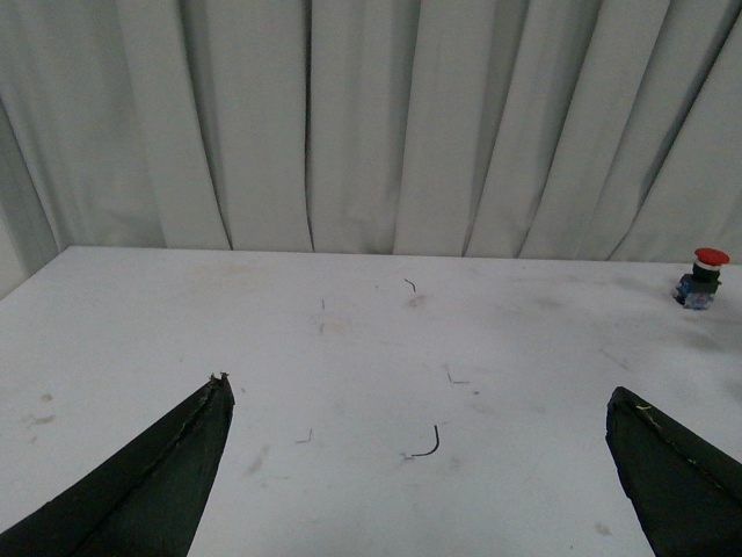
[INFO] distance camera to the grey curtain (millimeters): 590
